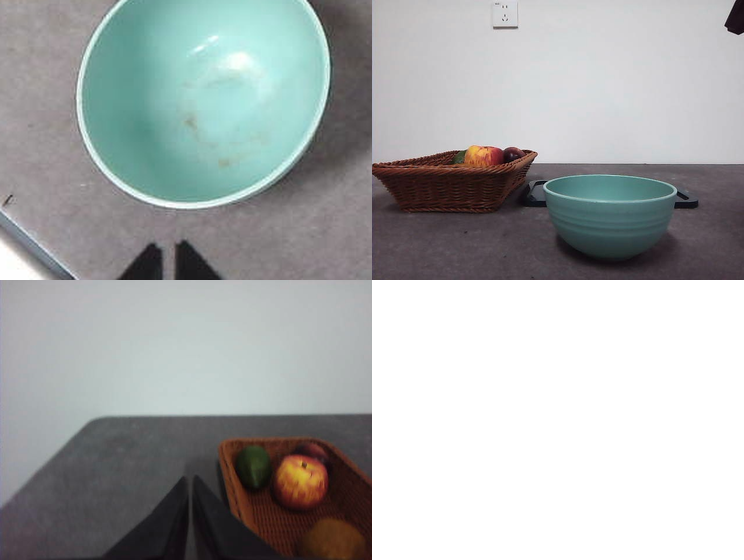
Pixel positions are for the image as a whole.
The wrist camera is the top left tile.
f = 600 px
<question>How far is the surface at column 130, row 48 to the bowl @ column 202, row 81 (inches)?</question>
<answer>Between the surface at column 130, row 48 and the bowl @ column 202, row 81, the distance is 1.8 in.</answer>
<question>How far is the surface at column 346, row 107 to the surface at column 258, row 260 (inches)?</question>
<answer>Between the surface at column 346, row 107 and the surface at column 258, row 260, the distance is 3.5 in.</answer>
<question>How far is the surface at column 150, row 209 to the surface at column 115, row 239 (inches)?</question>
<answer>Between the surface at column 150, row 209 and the surface at column 115, row 239, the distance is 1.0 in.</answer>
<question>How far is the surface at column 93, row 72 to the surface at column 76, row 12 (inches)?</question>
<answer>Between the surface at column 93, row 72 and the surface at column 76, row 12, the distance is 3.6 in.</answer>
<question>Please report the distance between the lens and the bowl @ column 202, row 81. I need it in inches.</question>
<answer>The distance between the lens and the bowl @ column 202, row 81 is 12.9 in.</answer>
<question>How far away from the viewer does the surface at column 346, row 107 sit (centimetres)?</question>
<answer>The surface at column 346, row 107 appears at a camera distance of 30.4 cm.</answer>
